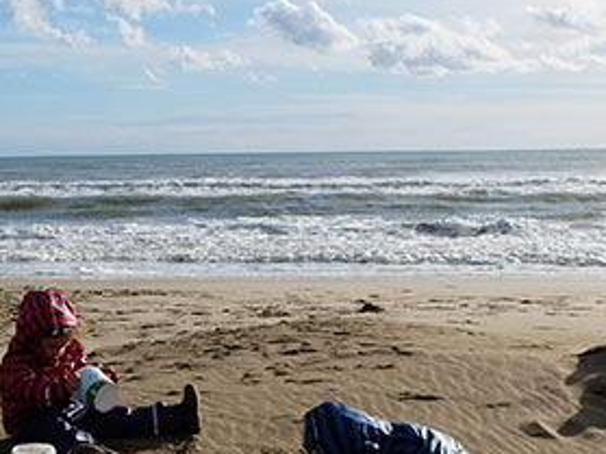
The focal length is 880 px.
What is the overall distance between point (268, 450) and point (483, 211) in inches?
935

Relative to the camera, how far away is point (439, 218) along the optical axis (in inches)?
1050

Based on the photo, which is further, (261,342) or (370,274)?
(370,274)

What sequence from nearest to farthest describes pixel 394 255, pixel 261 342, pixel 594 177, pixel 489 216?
pixel 261 342 → pixel 394 255 → pixel 489 216 → pixel 594 177

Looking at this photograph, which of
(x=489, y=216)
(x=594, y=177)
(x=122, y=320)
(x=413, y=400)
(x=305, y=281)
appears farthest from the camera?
(x=594, y=177)

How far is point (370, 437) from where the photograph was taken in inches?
160

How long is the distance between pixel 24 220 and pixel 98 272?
1171cm

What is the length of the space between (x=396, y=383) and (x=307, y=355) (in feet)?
3.66

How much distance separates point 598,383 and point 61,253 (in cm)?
1344

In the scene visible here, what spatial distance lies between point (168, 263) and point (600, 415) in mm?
11555

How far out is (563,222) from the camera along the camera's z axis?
25582mm

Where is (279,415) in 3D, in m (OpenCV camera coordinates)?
(-0.19, 1.40, 6.51)

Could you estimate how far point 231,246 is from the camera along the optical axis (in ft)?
64.0

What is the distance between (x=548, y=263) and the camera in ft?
56.8

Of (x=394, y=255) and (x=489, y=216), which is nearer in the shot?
(x=394, y=255)

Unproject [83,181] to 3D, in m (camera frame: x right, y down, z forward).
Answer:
(-11.85, -2.44, 46.64)

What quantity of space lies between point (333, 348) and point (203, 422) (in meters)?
2.28

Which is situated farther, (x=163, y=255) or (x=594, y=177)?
(x=594, y=177)

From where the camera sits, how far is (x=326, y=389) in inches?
279

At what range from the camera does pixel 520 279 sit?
15.1 m

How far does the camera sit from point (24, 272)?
15.7m

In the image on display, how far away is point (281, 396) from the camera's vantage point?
22.8 feet

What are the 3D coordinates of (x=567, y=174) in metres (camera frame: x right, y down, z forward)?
(14.32, -2.80, 50.45)
